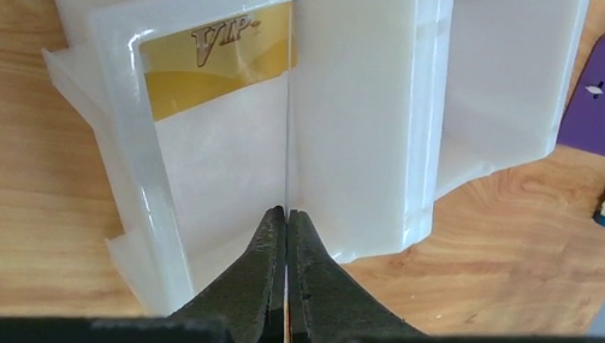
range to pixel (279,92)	0.260 meters
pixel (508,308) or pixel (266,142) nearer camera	Pixel (266,142)
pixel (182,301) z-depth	0.172 meters
